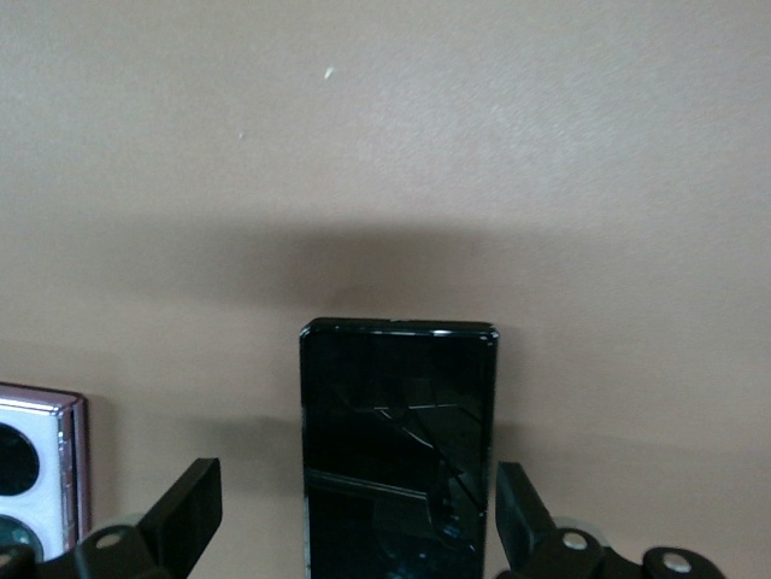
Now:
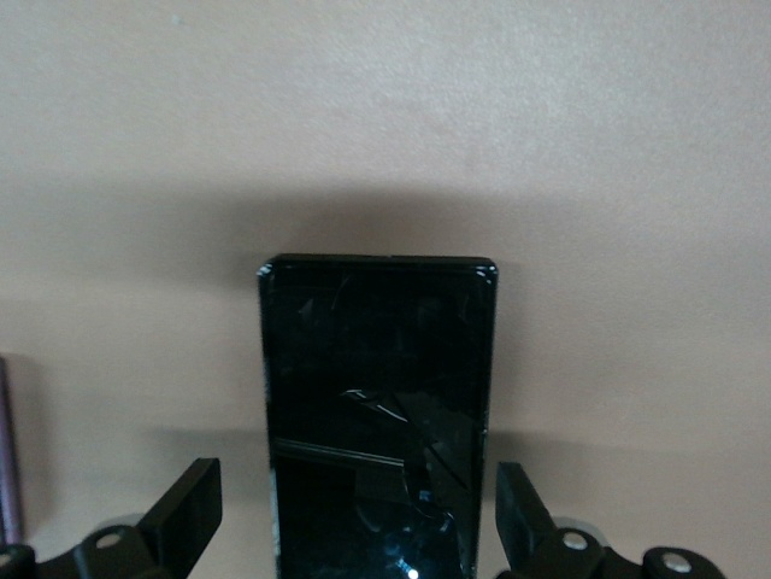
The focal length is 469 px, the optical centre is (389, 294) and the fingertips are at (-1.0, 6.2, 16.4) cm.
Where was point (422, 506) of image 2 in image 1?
[445, 539]
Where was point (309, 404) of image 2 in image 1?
[339, 443]
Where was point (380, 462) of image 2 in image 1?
[403, 494]
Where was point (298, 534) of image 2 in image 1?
[326, 558]
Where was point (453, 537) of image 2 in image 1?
[464, 564]
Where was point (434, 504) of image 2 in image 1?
[458, 538]
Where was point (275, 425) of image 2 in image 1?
[308, 459]
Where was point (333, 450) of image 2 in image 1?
[359, 482]
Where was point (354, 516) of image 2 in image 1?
[375, 544]
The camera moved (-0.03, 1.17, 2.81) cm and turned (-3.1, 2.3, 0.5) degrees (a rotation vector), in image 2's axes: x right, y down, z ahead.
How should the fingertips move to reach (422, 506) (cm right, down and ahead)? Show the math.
Same point in image 1: (445, 539)
Lens distortion: small
Corrected for the turn = (445, 539) rotated by (3.1, -2.3, -0.5) degrees = (427, 506)
Disparity in x = 427 - 422 = 5 px, too small to triangulate
Estimated depth: about 15.3 cm
Right of the camera = (x - centre x) * depth / focal length = (422 - 389) * 15.3 / 469 = 1.1 cm
Down from the camera = (y - centre y) * depth / focal length = (506 - 294) * 15.3 / 469 = 6.9 cm
Offset = (right, down, depth) - fingertips = (1.1, 6.9, 15.3) - (-1.0, 6.2, 16.4) = (2.1, 0.7, -1.1) cm
Between the fingers? maybe
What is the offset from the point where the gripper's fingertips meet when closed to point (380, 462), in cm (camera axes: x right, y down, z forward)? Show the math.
Same point in image 1: (403, 494)
Lens distortion: small
Corrected for the turn = (403, 494) rotated by (3.1, -2.3, -0.5) degrees = (386, 465)
Disparity in x = 386 - 380 = 6 px, too small to triangulate
Estimated depth: about 14.9 cm
Right of the camera = (x - centre x) * depth / focal length = (380 - 389) * 14.9 / 469 = -0.3 cm
Down from the camera = (y - centre y) * depth / focal length = (462 - 294) * 14.9 / 469 = 5.3 cm
Offset = (right, down, depth) - fingertips = (-0.3, 5.3, 14.9) - (-1.0, 6.2, 16.4) = (0.7, -0.9, -1.5) cm
Between the fingers? yes
